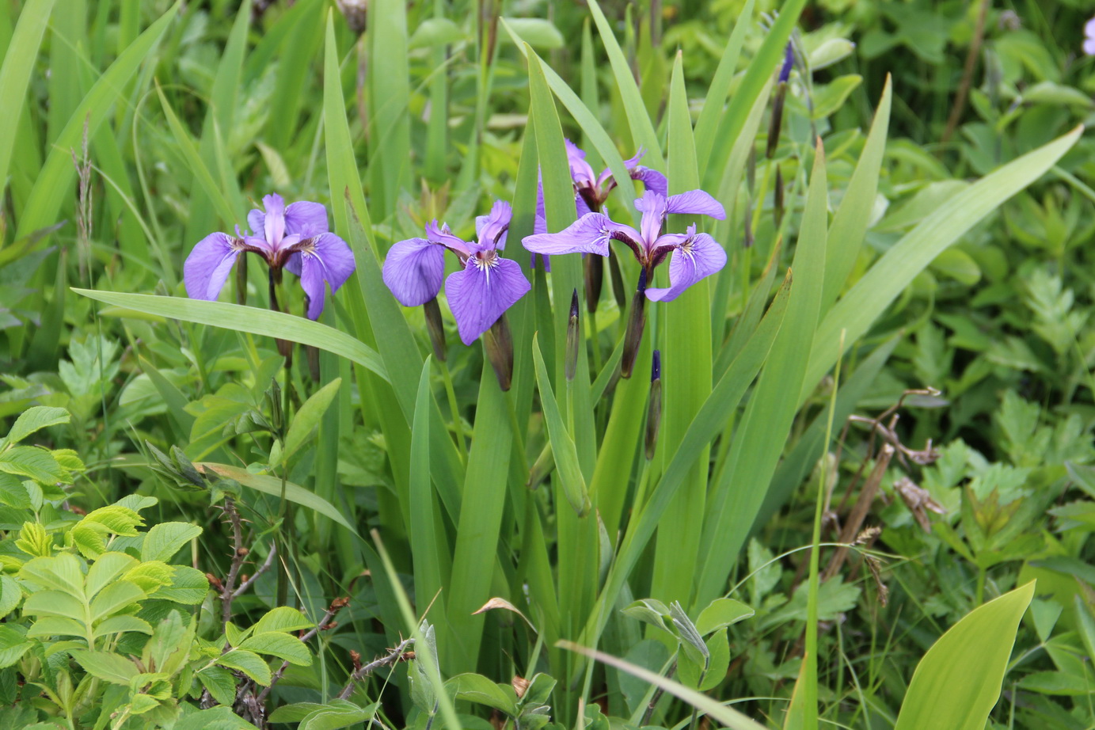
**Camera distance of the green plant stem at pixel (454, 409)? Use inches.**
about 21.2 in

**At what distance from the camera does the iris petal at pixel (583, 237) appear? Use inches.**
about 19.0 in

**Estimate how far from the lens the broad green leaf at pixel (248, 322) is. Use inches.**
about 20.2 in

